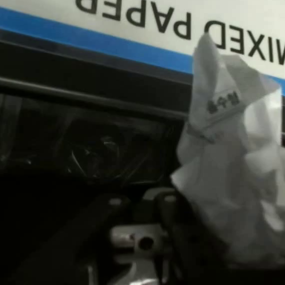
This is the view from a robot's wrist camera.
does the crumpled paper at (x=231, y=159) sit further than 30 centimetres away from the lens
No.
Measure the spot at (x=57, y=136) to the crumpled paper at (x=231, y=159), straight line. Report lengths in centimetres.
Approximately 45.8 centimetres.
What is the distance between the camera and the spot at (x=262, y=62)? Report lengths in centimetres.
Approximately 22.4 centimetres.
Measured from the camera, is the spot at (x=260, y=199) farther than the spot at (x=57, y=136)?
No.
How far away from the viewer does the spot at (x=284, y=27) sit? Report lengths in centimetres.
Approximately 23.9 centimetres.
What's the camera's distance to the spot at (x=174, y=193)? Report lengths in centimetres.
Approximately 13.1 centimetres.
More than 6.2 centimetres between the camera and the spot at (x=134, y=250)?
Yes.
